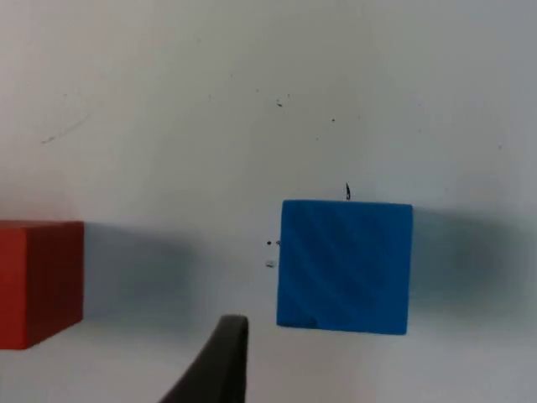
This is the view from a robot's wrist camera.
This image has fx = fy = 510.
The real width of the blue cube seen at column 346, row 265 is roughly 5 cm.
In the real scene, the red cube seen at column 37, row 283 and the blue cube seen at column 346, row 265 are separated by 13 cm, point to point.
